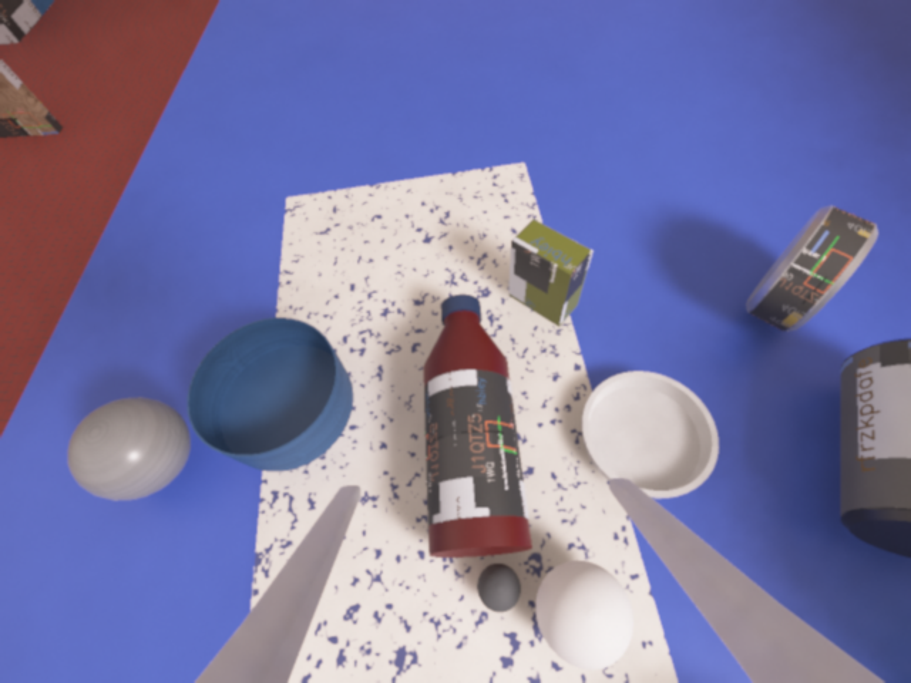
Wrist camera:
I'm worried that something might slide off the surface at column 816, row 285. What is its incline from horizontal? about 55 degrees
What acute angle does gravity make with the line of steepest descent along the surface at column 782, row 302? about 8 degrees
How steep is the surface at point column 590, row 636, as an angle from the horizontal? about 24 degrees
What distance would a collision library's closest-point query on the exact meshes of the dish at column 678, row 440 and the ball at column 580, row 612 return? about 5.1 cm
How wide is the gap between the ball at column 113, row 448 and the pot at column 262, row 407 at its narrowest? about 1.1 cm
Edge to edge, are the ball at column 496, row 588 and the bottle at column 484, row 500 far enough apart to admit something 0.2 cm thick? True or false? true
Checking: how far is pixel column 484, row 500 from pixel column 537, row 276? about 16.3 cm
